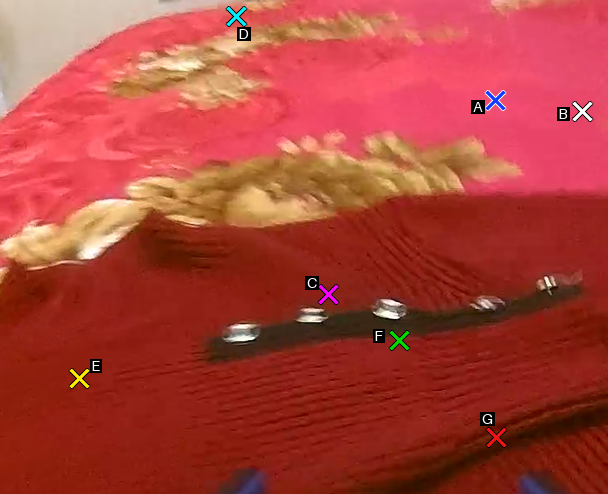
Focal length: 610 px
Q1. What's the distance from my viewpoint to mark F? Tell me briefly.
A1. Depth: 245 millimetres.

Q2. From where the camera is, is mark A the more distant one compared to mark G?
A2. Yes.

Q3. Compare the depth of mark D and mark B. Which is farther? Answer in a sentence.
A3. Mark D, it's more distant.

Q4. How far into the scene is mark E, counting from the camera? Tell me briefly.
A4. Looks like 266 millimetres.

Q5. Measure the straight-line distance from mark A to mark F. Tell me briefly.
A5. Just about 386 millimetres.

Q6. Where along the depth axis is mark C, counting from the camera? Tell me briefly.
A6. 282 millimetres.

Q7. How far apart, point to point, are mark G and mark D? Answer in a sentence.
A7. They're about 1105 millimetres apart.

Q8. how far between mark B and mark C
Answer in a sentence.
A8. The distance is about 369 millimetres.

